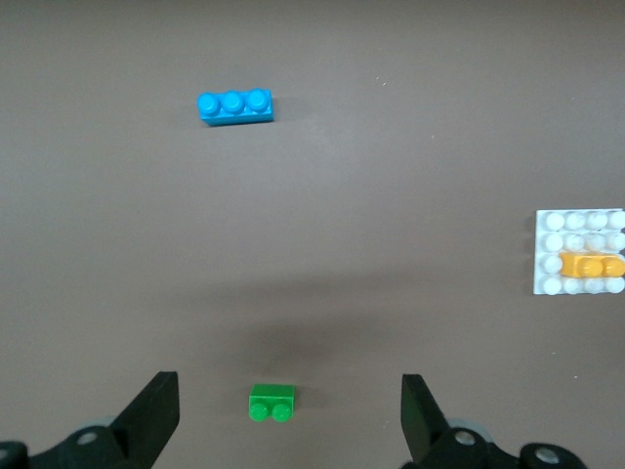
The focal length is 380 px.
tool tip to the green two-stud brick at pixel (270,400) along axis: 36cm
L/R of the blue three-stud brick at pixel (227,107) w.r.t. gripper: left
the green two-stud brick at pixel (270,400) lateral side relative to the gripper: left
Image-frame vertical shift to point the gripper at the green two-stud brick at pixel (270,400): down
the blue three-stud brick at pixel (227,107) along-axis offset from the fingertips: 34cm
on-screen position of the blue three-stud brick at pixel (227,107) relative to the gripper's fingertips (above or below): above
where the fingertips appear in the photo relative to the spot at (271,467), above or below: above
